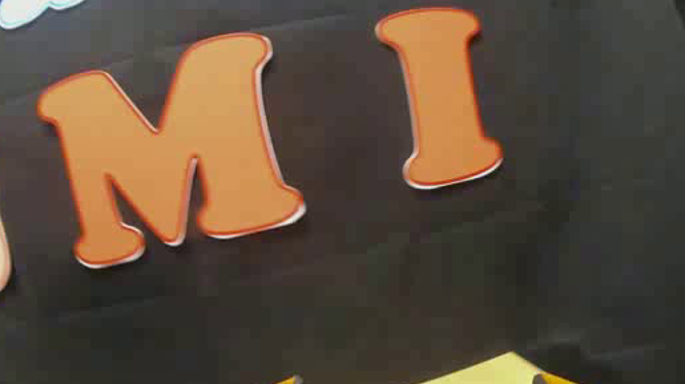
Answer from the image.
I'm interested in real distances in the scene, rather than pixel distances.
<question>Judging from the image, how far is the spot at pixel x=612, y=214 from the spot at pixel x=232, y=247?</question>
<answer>About 64.7 cm.</answer>
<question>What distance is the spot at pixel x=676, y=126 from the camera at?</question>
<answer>About 52.5 cm.</answer>
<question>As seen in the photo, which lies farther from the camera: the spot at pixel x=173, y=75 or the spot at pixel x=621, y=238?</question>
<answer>The spot at pixel x=621, y=238.</answer>
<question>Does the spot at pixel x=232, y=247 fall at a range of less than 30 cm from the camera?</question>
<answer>No.</answer>
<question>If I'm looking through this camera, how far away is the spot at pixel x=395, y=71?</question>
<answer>About 60.6 cm.</answer>
